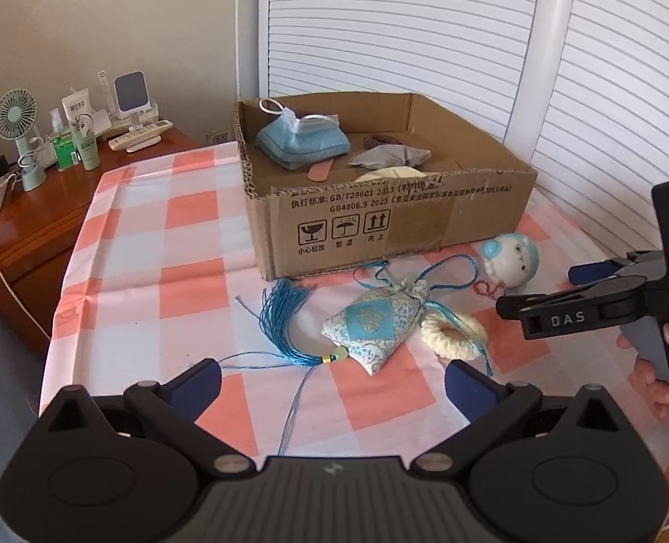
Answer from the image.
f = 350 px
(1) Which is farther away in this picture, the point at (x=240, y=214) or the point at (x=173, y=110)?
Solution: the point at (x=173, y=110)
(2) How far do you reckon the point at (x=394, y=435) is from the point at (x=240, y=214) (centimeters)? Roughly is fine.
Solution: 24 cm
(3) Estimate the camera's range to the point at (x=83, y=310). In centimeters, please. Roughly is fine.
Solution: 22 cm
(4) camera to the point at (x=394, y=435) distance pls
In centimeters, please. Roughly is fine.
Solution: 18 cm
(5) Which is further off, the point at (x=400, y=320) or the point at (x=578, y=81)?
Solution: the point at (x=578, y=81)
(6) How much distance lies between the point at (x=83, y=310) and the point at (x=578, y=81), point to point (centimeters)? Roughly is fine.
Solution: 61 cm
